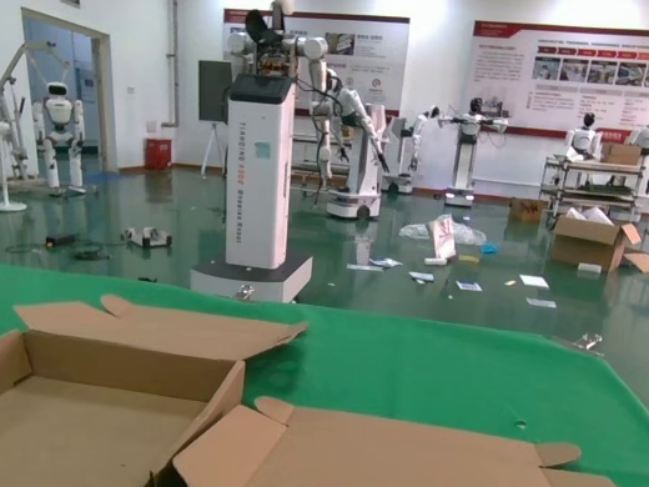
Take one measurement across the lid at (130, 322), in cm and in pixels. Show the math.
Real size: about 30.7 cm
Opposite edges: (17, 306), (282, 344)
Apparent size = sqrt((282 - 17)^2 + (344 - 306)^2) = 268 px
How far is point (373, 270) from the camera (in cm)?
377.7
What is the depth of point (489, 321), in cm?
297.0
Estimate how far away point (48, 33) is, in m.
5.395
